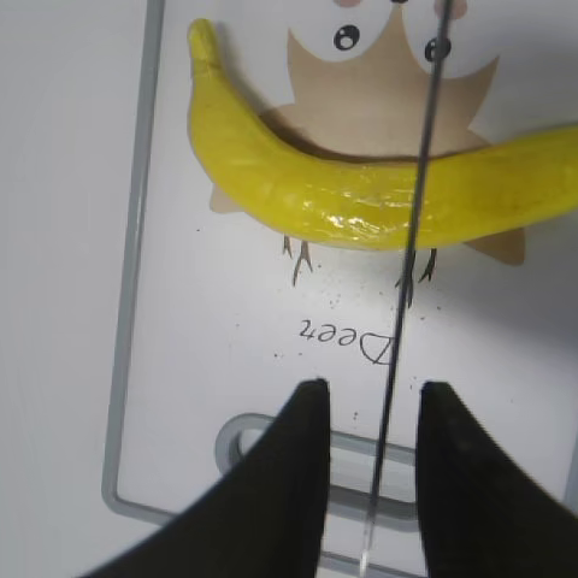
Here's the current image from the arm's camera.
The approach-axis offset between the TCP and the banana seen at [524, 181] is 11.3 centimetres.
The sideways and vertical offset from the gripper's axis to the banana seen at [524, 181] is 5.6 centimetres to the right and 2.7 centimetres up.
